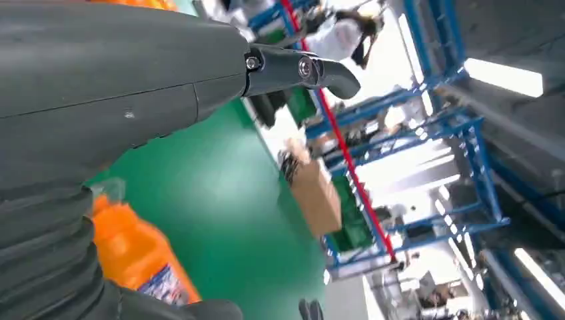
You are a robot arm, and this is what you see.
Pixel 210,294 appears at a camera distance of 18 inches.
